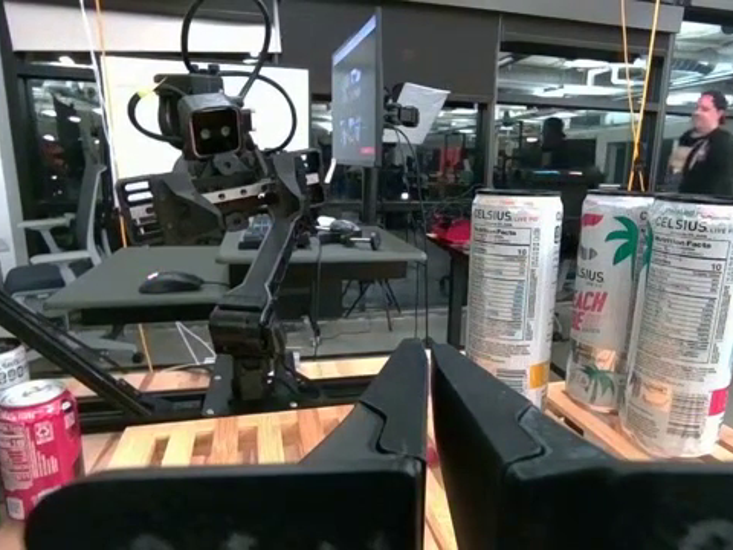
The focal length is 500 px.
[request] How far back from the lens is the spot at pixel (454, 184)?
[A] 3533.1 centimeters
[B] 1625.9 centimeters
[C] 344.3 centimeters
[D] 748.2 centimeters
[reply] C
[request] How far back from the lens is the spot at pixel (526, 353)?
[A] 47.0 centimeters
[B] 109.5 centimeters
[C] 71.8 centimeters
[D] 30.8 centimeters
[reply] D
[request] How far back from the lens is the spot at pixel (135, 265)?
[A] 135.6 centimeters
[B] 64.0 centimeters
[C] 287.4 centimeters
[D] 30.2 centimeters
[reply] A
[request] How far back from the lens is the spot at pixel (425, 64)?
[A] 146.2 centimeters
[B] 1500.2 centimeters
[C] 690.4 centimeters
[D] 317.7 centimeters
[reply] D
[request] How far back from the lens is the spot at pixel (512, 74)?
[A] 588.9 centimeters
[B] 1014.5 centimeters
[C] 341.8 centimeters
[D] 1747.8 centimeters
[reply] C
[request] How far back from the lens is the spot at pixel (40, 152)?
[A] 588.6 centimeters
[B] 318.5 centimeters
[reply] B
